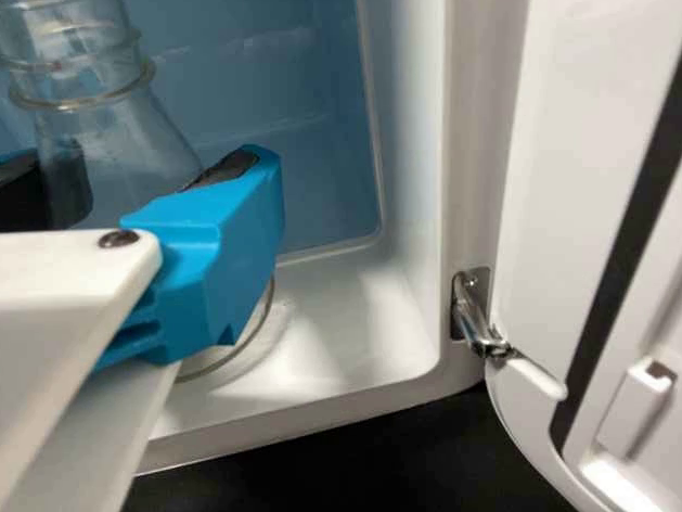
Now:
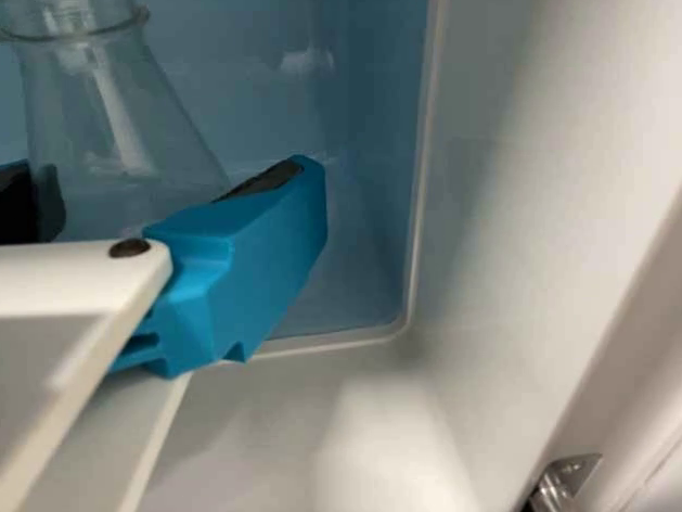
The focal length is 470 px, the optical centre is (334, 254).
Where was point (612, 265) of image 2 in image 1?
[445, 122]
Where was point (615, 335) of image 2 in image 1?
[457, 169]
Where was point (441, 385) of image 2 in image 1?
[408, 264]
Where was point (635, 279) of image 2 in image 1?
[454, 126]
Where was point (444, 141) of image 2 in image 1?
[382, 73]
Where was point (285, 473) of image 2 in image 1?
[297, 336]
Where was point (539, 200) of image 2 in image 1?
[420, 95]
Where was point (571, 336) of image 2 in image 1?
[442, 179]
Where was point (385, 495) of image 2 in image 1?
[369, 343]
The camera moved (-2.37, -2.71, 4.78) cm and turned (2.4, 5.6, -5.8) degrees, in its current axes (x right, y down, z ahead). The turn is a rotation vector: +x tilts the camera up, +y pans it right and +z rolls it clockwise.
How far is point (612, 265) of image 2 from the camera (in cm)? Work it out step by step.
Same point in image 1: (445, 122)
Lens distortion: small
With the camera's turn undone = (445, 122) rotated by (-2.4, -5.6, 5.8) degrees = (408, 154)
Disparity in x = 408 - 612 = -204 px
Pixels from centre = 408 - 334 = 74 px
Depth = (focal length * move right - pixels from centre * move ahead) / disparity = (470 * (-2.37) - 74 * 4.78) / (-204) = (-1113.9 - 353.72) / (-204) = -1467.62 / (-204) = 7.2 cm
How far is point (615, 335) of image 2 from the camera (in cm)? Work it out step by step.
Same point in image 1: (457, 169)
Lens distortion: small
With the camera's turn undone = (457, 169) rotated by (-2.4, -5.6, 5.8) degrees = (415, 201)
Disparity in x = 415 - 615 = -200 px
Pixels from centre = 415 - 334 = 81 px
Depth = (focal length * move right - pixels from centre * move ahead) / disparity = (470 * (-2.37) - 81 * 4.78) / (-200) = (-1113.9 - 387.18) / (-200) = -1501.08 / (-200) = 7.5 cm
